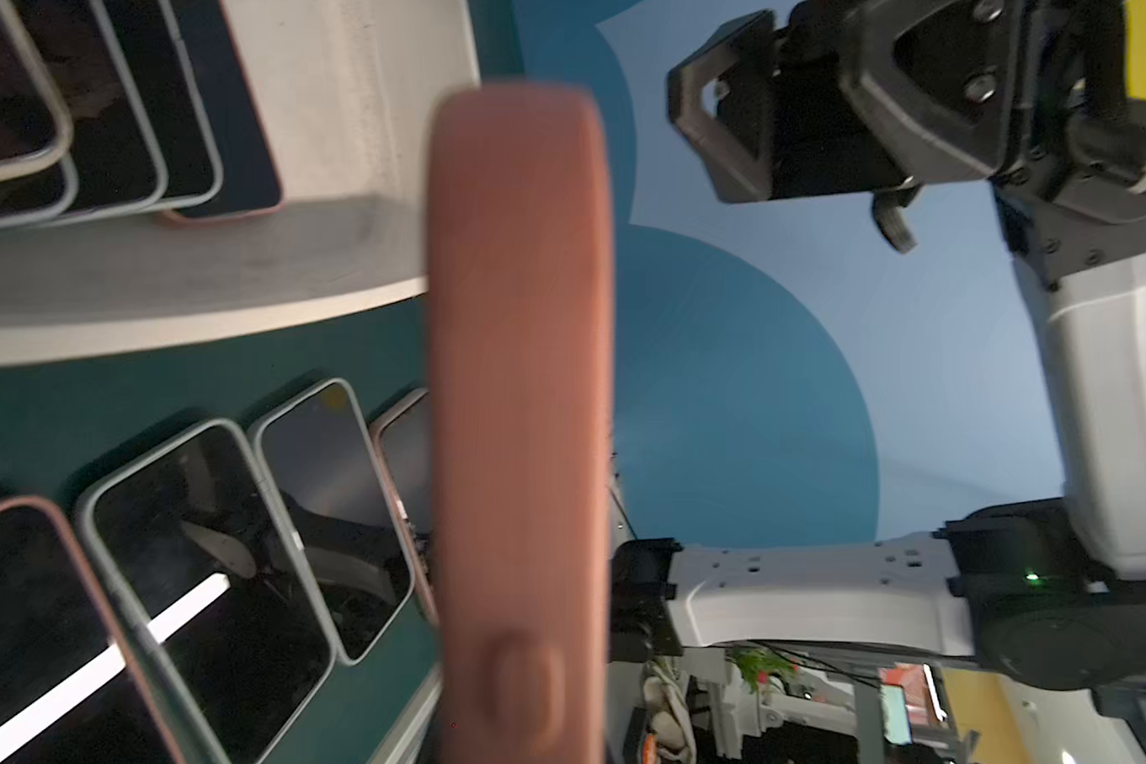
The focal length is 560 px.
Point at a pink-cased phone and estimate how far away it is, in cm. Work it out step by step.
Location: (517, 221)
Opposite edges: (432, 453), (608, 453)
Apparent span = 608 - 432 = 176 px
True span ≈ 1.6 cm
Distance from the camera = focal length × true span / apparent span = 560 × 1.6 / 176 = 5.1 cm
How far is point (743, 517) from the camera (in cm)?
77.2
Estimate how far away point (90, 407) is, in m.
0.227
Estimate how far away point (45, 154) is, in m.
0.179
